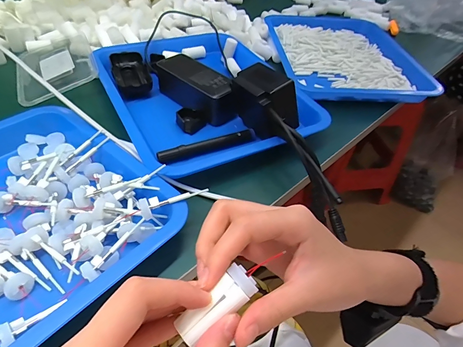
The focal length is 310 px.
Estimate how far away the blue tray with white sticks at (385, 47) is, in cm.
62.0
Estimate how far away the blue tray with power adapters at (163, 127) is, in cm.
45.9
